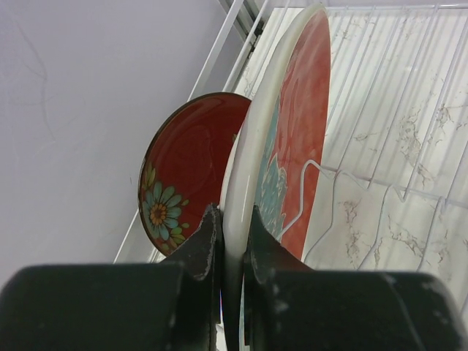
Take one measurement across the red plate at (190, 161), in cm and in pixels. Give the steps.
True span ≈ 13.1 cm
Edge pixels: (159, 250), (208, 93)
Span in pixels = √((208 - 159)² + (250 - 93)²) = 164 px
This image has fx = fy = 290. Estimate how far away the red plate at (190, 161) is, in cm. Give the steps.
Depth = focal length · true span / span in pixels = 290 · 13.1 / 164 = 23.2 cm
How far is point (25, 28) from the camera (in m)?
0.233
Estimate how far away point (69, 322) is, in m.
0.030
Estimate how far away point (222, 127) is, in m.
0.248
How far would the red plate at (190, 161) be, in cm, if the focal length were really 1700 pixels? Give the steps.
Depth = focal length · true span / span in pixels = 1700 · 13.1 / 164 = 135.8 cm
